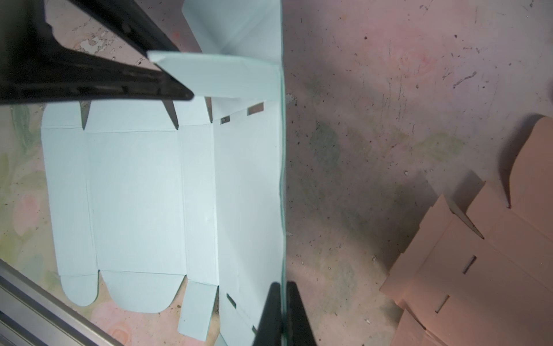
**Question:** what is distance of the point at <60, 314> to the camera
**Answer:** 0.215 metres

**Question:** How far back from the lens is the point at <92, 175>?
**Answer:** 0.212 metres

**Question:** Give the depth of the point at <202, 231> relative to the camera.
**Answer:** 0.206 metres

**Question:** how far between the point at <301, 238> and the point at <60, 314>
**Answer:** 0.278 metres

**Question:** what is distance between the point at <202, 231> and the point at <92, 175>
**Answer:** 0.135 metres

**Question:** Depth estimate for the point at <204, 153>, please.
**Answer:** 0.204 metres

